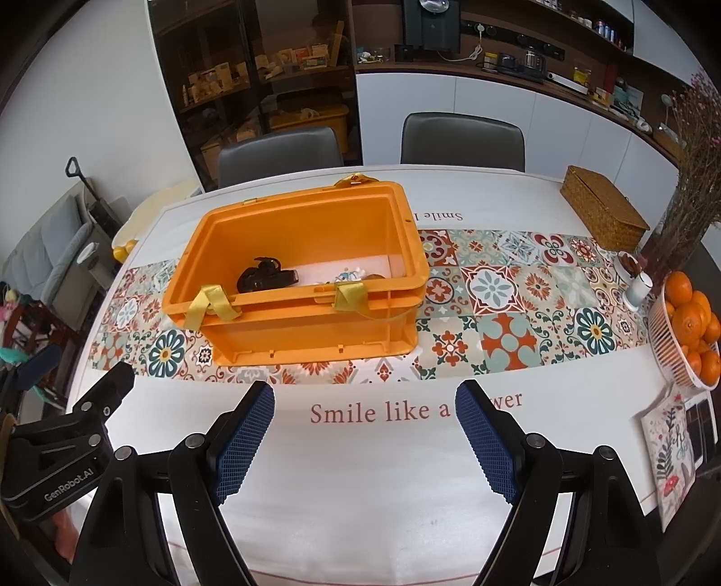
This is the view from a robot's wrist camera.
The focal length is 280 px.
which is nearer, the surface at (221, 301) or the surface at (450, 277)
The surface at (221, 301).
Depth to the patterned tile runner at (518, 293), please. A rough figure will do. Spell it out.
Forty-one centimetres.
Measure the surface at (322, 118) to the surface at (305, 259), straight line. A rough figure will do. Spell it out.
Ninety-nine centimetres.
